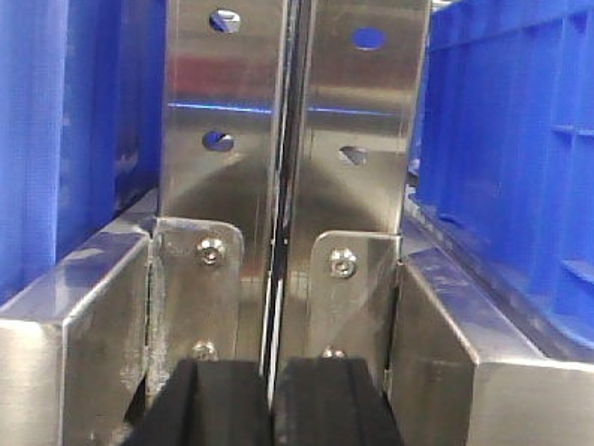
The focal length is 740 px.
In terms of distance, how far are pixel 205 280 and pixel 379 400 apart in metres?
0.234

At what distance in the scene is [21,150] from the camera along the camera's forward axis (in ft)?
0.877

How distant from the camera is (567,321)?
0.298m

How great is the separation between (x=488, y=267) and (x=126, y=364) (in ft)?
0.641

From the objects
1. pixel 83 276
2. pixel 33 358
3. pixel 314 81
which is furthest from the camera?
pixel 314 81

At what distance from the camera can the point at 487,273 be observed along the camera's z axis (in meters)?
0.388

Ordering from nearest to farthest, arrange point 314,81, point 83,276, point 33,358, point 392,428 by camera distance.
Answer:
point 392,428, point 33,358, point 83,276, point 314,81

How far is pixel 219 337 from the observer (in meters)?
0.333

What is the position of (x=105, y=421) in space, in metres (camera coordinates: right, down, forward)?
(-0.070, 0.072, 0.271)

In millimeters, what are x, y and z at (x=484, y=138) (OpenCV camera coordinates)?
(116, -53, 466)

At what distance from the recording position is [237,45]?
0.976 feet

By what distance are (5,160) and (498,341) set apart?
179 mm

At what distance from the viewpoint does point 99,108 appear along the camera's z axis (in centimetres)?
33.9

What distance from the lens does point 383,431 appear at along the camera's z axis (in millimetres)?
94

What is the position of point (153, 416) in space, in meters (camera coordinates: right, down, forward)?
(-0.019, 0.026, 0.098)

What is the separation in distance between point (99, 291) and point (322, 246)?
0.356 ft

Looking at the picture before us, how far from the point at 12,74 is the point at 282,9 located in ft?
0.352

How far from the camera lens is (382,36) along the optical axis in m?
0.298

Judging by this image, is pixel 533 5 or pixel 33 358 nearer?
pixel 33 358

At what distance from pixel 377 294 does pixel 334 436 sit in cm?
24.1

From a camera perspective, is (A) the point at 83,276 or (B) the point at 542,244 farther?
(B) the point at 542,244

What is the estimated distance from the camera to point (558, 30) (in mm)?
331

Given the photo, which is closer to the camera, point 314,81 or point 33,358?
point 33,358
